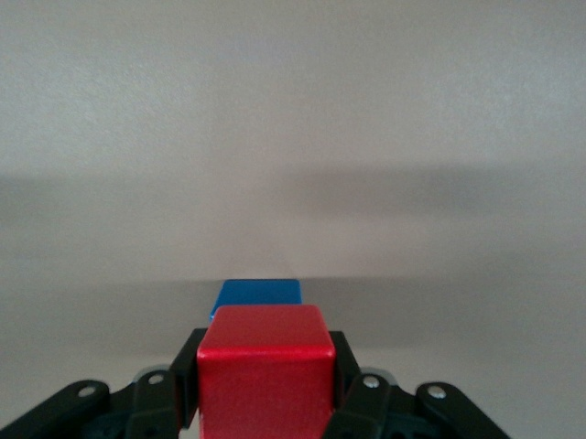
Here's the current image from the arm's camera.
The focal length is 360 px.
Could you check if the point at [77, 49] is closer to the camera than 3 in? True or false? false
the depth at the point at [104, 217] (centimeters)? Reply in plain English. Seen from the camera, the point at [104, 217] lies at a depth of 22.1 cm.
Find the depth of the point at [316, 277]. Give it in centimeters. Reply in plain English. From the viewpoint of this photo, the point at [316, 277] is 23.4 cm away.
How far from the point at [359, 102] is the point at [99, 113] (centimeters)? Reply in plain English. From the point at [99, 113] to the point at [359, 102] it is 15.4 cm.
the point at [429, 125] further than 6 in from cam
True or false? true
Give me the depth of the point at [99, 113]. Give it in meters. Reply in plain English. Looking through the camera, the point at [99, 113] is about 0.207 m away.
